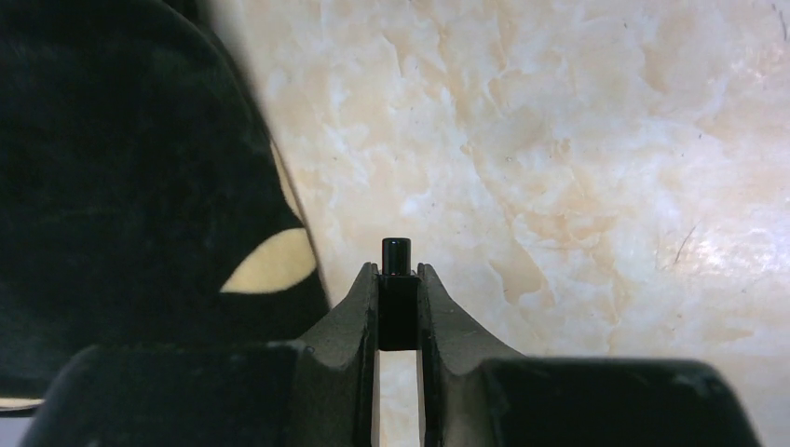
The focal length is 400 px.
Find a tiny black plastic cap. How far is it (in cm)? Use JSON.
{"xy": [396, 255], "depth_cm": 13.7}
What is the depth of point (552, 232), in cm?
21.8
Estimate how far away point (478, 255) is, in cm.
24.8
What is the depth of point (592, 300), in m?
0.219
